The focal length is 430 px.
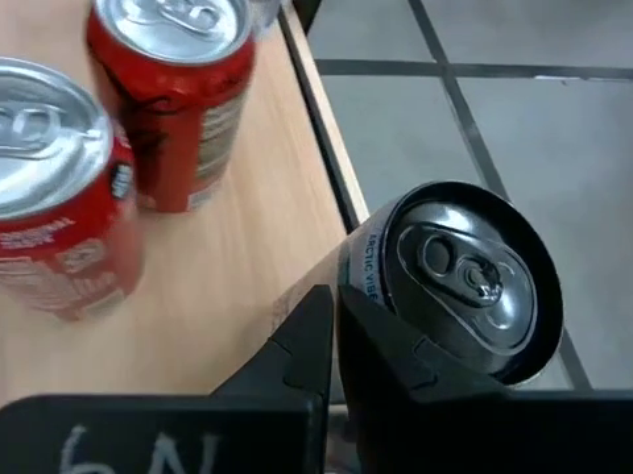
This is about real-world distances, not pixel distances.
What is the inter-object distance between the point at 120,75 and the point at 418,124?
153.4 centimetres

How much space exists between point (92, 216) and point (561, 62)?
93.20 inches

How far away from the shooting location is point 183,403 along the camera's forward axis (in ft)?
0.115

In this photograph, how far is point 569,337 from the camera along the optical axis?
4.692 ft

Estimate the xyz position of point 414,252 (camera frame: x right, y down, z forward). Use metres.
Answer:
(0.024, 0.004, 0.108)

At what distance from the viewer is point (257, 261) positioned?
10.10 inches

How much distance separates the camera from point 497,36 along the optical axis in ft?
6.326

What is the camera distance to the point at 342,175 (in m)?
0.324

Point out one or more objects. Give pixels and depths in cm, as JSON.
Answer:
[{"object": "pale panel", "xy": [238, 263], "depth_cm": 25.2}]

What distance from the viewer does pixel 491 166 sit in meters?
1.608

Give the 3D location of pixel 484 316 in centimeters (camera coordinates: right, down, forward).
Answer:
(4.1, 2.0, 10.7)

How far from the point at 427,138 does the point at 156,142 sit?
1.499 meters

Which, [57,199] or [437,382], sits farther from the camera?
[57,199]

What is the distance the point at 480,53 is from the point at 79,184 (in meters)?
2.039

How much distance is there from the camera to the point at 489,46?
6.174 ft

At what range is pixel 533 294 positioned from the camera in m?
0.115

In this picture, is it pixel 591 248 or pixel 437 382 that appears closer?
pixel 437 382

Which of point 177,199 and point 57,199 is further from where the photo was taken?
point 177,199
